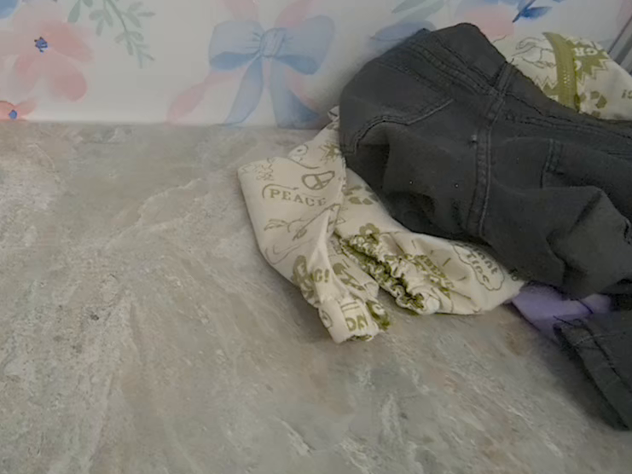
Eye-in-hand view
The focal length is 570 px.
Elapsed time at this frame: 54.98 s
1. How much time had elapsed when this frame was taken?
At this frame, 54.98 s had elapsed.
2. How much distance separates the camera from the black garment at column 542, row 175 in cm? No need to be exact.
51 cm
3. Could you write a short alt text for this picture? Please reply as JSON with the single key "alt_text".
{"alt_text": "A heap of crumpled clothes on a mottled grey-beige surface, next to a white backdrop with pastel flowers and a bow."}
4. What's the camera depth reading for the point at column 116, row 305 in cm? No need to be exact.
36 cm
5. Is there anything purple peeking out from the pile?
Yes, a bit of purple fabric.
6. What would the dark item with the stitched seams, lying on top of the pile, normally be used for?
It is normally worn as clothing.
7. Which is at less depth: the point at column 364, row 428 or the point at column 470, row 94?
The point at column 364, row 428
